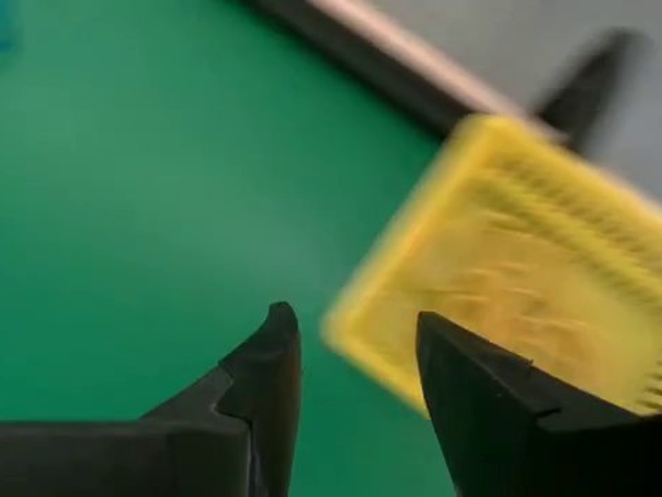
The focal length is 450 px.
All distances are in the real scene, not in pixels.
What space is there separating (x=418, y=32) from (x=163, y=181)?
16.6 cm

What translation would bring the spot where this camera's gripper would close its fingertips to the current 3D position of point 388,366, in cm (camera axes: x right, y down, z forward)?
(1.3, 2.3, 5.2)

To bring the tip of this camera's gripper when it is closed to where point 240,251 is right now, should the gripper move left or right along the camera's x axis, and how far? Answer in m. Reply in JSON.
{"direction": "left", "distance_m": 0.053}

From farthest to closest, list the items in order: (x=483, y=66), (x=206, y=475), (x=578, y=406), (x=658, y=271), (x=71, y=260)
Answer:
(x=483, y=66) > (x=71, y=260) > (x=658, y=271) > (x=578, y=406) > (x=206, y=475)

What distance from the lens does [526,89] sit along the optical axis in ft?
0.820

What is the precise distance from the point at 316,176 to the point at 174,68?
102 mm

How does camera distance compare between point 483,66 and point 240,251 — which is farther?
point 483,66

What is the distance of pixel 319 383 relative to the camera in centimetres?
21.4

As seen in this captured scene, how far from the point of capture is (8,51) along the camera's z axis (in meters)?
0.247

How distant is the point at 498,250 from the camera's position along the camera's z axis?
222 millimetres

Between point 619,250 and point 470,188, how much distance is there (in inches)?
2.73

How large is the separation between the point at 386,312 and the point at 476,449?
141 millimetres

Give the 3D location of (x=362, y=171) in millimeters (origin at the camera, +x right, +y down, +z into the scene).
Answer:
(16, -40, 237)

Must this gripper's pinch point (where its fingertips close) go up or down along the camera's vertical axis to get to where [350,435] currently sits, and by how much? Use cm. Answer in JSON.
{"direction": "down", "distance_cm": 6.8}

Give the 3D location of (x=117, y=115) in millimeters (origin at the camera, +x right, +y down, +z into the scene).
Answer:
(-117, -73, 241)

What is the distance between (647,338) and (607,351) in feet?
0.069

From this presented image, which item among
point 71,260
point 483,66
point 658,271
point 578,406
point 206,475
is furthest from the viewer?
point 483,66

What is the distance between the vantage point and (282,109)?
0.244m

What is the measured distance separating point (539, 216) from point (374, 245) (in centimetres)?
7.8

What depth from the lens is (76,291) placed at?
22.0 cm

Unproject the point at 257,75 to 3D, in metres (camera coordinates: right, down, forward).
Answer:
(-0.041, -0.096, 0.248)

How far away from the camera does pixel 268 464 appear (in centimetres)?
6.8

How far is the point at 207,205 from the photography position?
9.09 inches

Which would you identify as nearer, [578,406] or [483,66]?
[578,406]

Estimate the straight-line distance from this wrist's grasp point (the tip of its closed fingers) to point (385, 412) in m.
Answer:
0.119

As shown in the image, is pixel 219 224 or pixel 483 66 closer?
pixel 219 224

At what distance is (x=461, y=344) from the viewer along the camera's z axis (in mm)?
85
